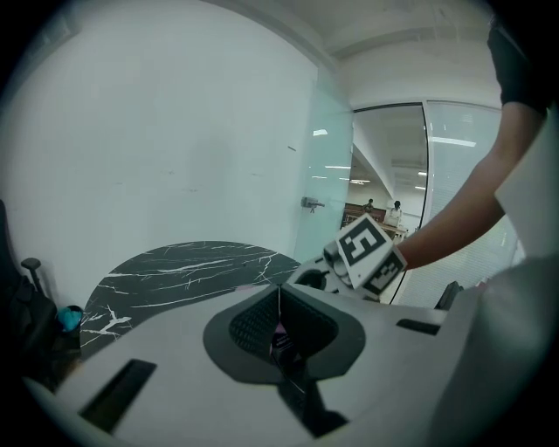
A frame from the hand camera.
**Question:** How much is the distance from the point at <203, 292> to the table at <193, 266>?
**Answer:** Roughly 155mm.

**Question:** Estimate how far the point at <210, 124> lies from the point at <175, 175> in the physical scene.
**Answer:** Roughly 331mm.

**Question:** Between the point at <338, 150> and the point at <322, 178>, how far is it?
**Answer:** Roughly 446mm.

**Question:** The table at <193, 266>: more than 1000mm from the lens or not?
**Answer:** no

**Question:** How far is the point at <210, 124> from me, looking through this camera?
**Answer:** The point at <210, 124> sits about 577mm away.

